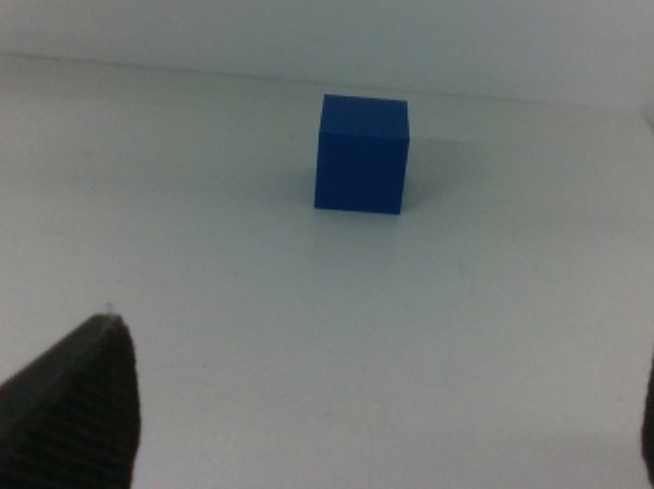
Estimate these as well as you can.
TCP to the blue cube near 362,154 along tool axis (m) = 0.339
